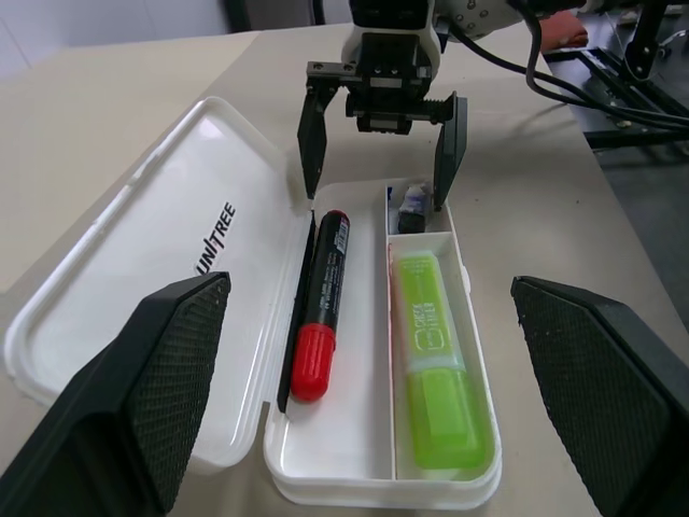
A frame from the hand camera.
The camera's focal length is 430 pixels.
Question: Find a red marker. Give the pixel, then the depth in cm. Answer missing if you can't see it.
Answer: (x=321, y=303), 21.2 cm

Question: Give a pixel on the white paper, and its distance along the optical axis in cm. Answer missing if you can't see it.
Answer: missing

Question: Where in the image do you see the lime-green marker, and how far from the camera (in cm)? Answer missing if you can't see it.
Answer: (x=431, y=361), 18.3 cm

